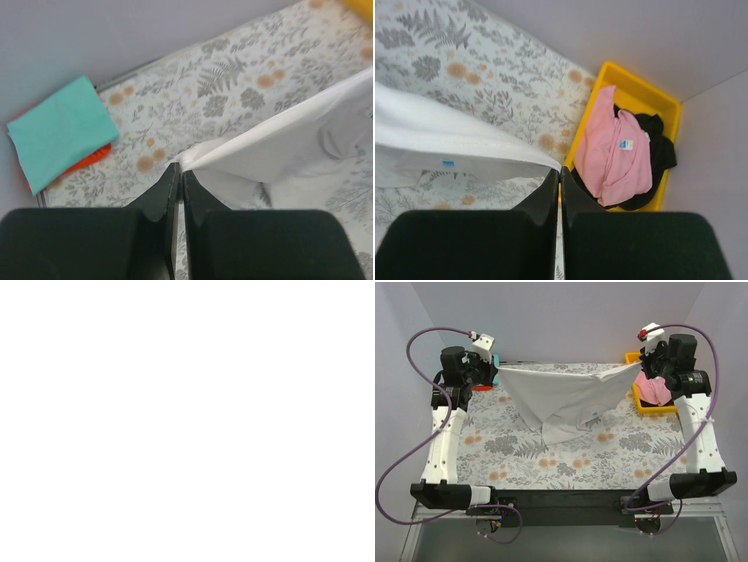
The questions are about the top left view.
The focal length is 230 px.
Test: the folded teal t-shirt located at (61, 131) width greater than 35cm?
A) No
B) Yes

A)

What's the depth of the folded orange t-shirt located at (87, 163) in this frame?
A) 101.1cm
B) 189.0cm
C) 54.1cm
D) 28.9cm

C)

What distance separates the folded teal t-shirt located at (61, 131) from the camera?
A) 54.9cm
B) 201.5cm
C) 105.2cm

A)

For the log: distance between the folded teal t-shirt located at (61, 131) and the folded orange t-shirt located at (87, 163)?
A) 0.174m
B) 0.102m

B)

